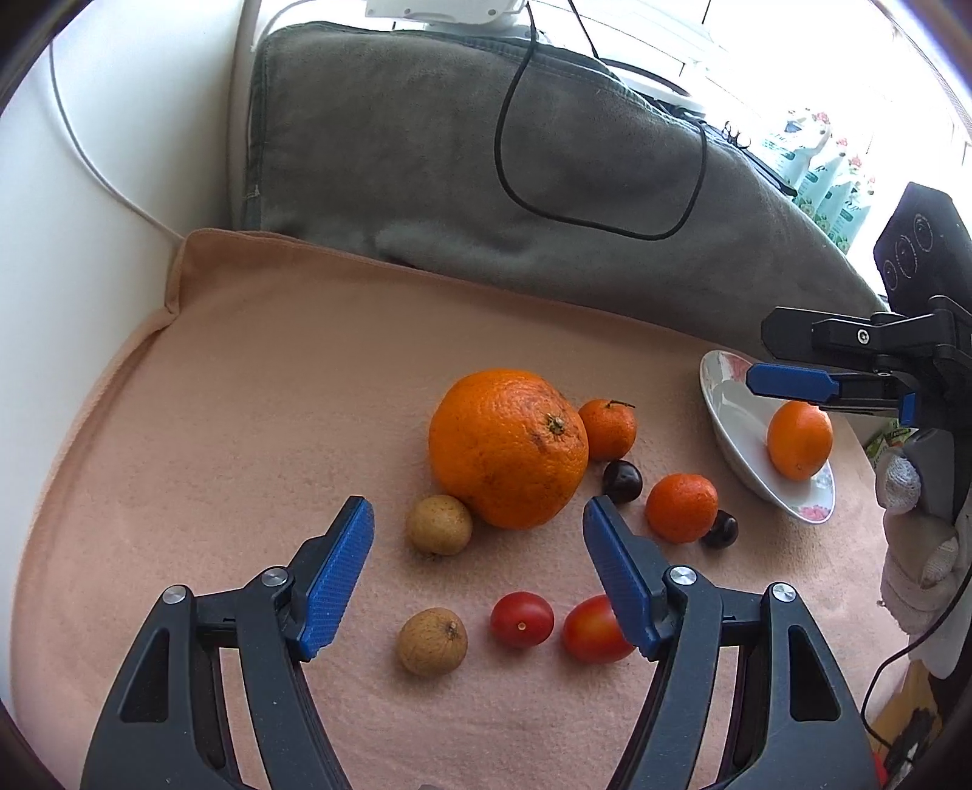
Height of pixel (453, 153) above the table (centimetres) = 10.5
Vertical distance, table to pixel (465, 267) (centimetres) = 2.4
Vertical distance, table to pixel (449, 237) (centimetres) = 4.1
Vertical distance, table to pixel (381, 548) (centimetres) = 0.0
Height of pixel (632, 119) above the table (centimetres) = 17.0
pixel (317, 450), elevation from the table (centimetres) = 0.0
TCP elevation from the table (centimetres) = 3.6
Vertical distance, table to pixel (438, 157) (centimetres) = 10.0
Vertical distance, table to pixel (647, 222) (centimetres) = 10.1
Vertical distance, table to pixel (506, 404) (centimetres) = 4.9
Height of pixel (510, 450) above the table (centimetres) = 4.3
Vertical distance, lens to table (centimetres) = 15.3
